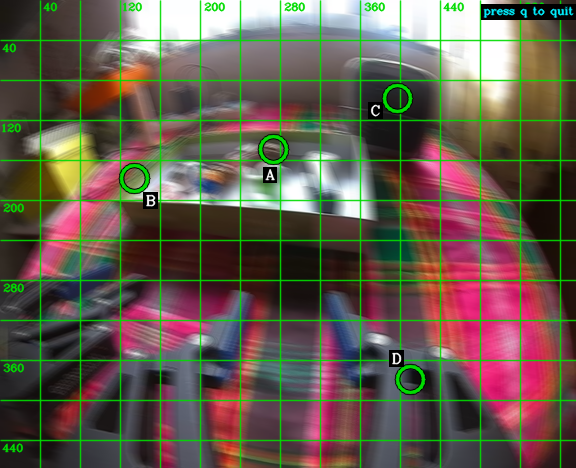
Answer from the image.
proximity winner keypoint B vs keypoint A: keypoint A
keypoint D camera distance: 6.2 centimetres
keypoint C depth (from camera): 19.7 centimetres
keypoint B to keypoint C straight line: 38.7 centimetres
